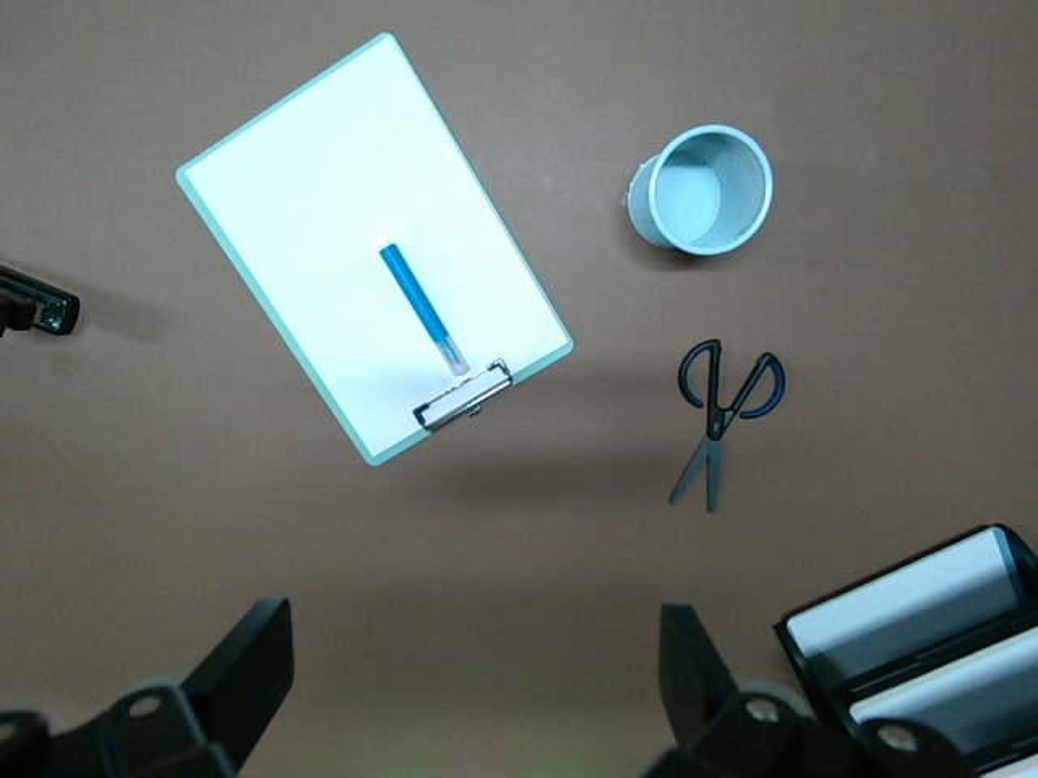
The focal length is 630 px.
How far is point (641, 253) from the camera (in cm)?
55.3
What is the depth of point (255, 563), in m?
0.61
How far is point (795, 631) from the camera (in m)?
0.60
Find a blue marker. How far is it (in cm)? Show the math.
Position in the image: (394, 260)
Opposite edges: (387, 247), (463, 373)
Apparent size = sqrt((463 - 387)^2 + (373 - 247)^2) = 147 px
True size: about 12.8 cm
Depth = focal length * true size / apparent size = 630 * 12.8 / 147 = 54.9 cm
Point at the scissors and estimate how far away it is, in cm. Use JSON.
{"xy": [719, 417], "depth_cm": 57.8}
